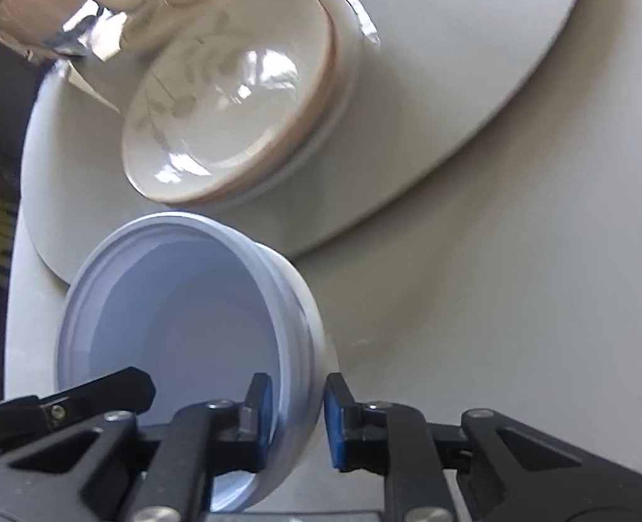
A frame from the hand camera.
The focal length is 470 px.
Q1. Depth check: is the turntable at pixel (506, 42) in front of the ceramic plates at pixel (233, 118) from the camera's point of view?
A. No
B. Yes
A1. B

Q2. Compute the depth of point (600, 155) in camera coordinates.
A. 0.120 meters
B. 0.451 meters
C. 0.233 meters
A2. C

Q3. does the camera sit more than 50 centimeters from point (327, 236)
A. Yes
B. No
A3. B

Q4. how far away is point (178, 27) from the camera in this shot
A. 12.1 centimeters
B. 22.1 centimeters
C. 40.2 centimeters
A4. C

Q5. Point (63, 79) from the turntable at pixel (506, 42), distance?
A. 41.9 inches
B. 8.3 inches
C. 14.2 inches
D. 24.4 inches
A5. D

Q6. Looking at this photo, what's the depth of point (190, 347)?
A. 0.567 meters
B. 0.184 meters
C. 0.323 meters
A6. B

